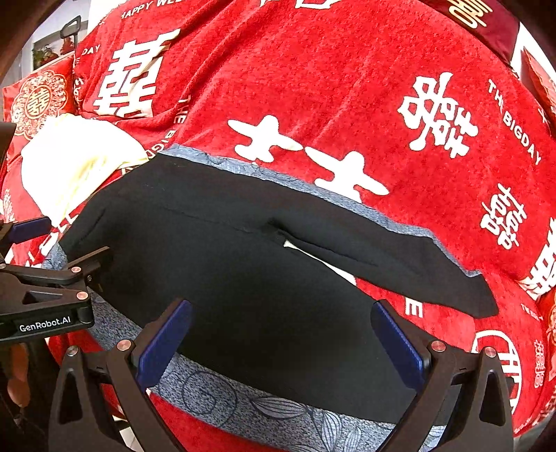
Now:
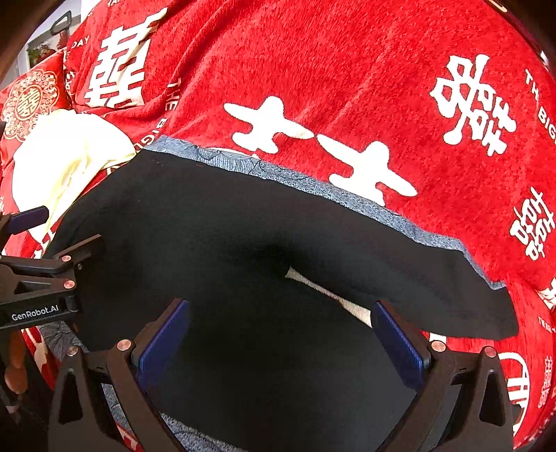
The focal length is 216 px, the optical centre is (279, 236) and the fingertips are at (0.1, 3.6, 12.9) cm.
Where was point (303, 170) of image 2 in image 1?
[294, 175]
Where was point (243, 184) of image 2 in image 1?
[247, 182]
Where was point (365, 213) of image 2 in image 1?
[343, 206]
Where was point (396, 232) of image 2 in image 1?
[371, 222]
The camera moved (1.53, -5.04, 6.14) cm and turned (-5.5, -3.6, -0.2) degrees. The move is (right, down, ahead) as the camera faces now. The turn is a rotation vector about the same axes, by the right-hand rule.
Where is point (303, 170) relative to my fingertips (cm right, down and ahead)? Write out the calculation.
Same point in image 1: (294, 175)
Lens distortion: small
Corrected for the turn = (294, 175) rotated by (5.5, 3.6, 0.2) degrees = (309, 152)
Parallax in y = 152 - 170 = -18 px
Pixels from centre = 152 - 236 = -84 px
Depth = (focal length · move down - pixels from centre · move ahead) / parallax = (216 · (-5.04) - (-84) · 6.14) / (-18) = (-1088.64 - (-515.76)) / (-18) = -572.88 / (-18) = 31.8 cm
Right of the camera ≈ 3.7 cm
Down from the camera ≈ -10.3 cm
Offset = (right, down, depth) - fingertips = (3.7, -10.3, 31.8) - (0.1, 3.6, 12.9) = (3.6, -13.9, 18.9) cm
Between the fingers? no
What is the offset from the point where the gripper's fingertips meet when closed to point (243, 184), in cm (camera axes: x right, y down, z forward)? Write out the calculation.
Same point in image 1: (247, 182)
Lens distortion: small
Corrected for the turn = (247, 182) rotated by (5.5, 3.6, 0.2) degrees = (260, 160)
Parallax in y = 160 - 184 = -24 px
Pixels from centre = 160 - 236 = -76 px
Depth = (focal length · move down - pixels from centre · move ahead) / parallax = (216 · (-5.04) - (-76) · 6.14) / (-24) = (-1088.64 - (-466.64)) / (-24) = -622 / (-24) = 25.9 cm
Right of the camera ≈ -4.5 cm
Down from the camera ≈ -6.5 cm
Offset = (right, down, depth) - fingertips = (-4.5, -6.5, 25.9) - (0.1, 3.6, 12.9) = (-4.6, -10.1, 13.0) cm
Between the fingers? no
